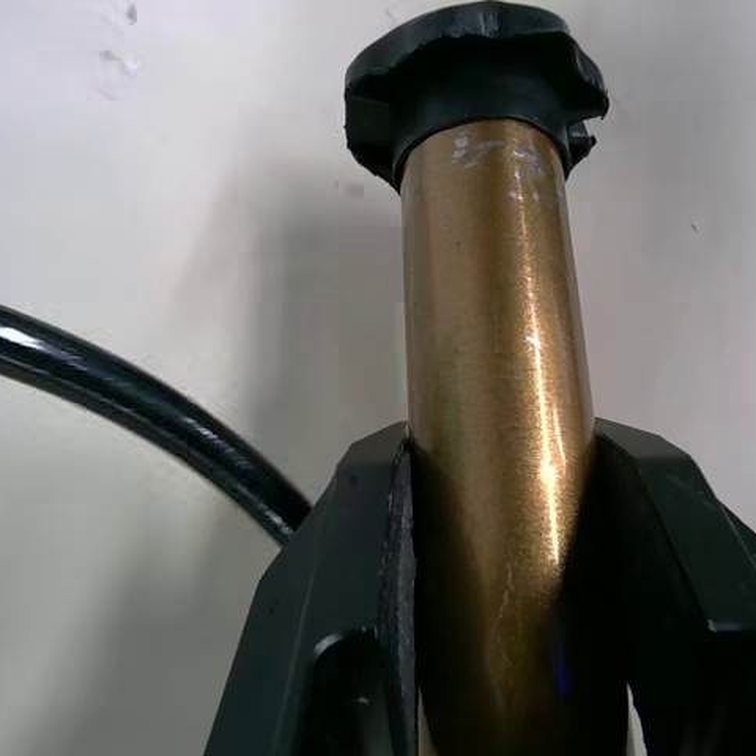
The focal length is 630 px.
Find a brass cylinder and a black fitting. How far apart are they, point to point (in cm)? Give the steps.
Brass cylinder: pixel (500, 410), depth ≈ 7.9 cm
Black fitting: pixel (479, 62), depth ≈ 9.0 cm
Difference across the image ≈ 4.9 cm
Depth difference = 9.0 - 7.9 = 1.1 cm
Straight-line distance = sqrt(difference across the image^2 + depth difference^2) = sqrt(4.9^2 + 1.1^2) = 5.0 cm
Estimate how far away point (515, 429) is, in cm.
7.8
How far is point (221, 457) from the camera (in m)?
0.074
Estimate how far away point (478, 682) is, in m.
0.070
